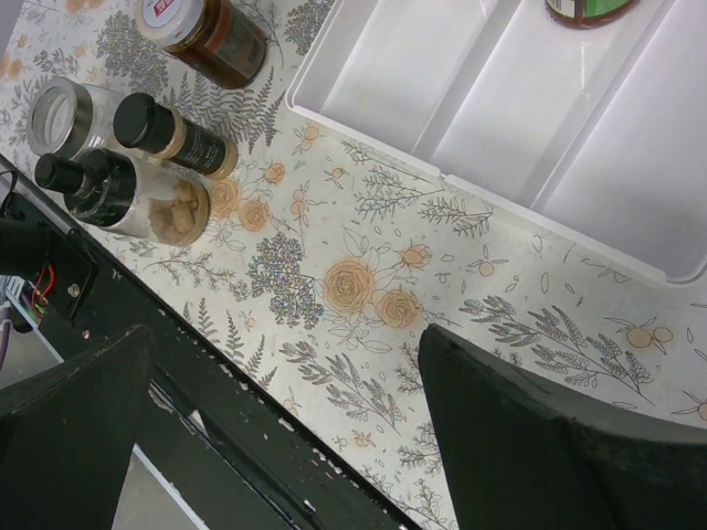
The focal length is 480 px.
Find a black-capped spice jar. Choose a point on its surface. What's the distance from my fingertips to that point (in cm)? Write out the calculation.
Where the fingertips would meet: at (284, 329), depth ≈ 14.9 cm
Black-capped spice jar: at (154, 131), depth ≈ 33.9 cm
Ahead = object depth − fingertip depth = 33.9 − 14.9 = 19.0 cm
Right of the fingertips ≈ -9.4 cm
Down from the fingertips ≈ -11.7 cm
Total distance = √(ahead² + right² + down²) = √(19.0² + (-9.4)² + (-11.7)²) = 24.2 cm
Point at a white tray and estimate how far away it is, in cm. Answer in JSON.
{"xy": [583, 124], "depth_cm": 26.4}
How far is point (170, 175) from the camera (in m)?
0.400
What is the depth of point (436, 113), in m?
0.310
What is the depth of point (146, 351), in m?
0.141
